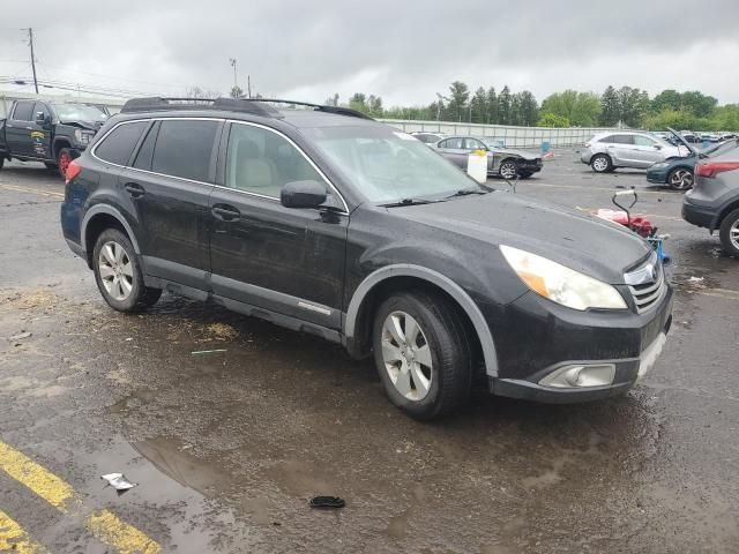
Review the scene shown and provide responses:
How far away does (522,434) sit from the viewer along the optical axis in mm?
3648

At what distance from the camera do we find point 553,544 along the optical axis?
2727 millimetres

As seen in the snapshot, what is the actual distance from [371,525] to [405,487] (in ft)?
1.11

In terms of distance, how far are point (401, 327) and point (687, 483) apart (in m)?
1.66

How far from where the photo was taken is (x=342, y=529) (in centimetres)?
280

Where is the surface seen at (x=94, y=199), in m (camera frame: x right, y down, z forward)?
(-2.37, -0.67, 5.51)

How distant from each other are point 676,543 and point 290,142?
317 centimetres

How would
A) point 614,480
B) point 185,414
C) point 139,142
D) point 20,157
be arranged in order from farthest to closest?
1. point 20,157
2. point 139,142
3. point 185,414
4. point 614,480

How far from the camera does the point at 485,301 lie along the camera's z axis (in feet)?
11.0

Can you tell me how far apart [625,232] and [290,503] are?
8.82 feet

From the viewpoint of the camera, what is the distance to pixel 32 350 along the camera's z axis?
15.9 feet

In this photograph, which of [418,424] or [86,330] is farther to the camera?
[86,330]

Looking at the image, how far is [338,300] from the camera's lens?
3.97 meters

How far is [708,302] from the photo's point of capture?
6324mm

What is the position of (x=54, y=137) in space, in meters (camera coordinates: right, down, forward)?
(-7.30, -3.23, 14.84)

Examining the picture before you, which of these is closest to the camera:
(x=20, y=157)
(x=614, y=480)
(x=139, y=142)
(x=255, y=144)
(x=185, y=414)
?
(x=614, y=480)

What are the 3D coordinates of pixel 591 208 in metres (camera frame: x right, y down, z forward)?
(4.75, -1.47, 13.68)

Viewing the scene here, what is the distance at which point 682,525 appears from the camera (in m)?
2.84

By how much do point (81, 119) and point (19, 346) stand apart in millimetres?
11745

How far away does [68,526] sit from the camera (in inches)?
109

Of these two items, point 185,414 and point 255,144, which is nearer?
point 185,414

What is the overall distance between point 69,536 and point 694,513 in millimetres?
2766
